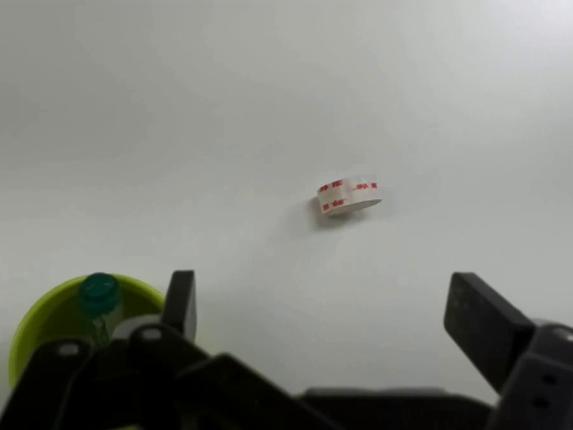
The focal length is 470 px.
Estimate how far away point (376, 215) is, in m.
0.37
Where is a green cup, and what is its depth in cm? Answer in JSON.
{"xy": [56, 321], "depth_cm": 27.6}
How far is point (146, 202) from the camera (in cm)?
33.9
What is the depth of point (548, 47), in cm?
42.3
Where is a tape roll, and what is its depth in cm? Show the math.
Pixel: (349, 194)
Endpoints: (319, 202), (378, 187)
Apparent size = √((378 − 319)² + (202 − 187)²) = 61 px
Real size ≈ 4.1 cm
Distance = focal length × real size / apparent size = 470 × 4.1 / 61 = 31.6 cm
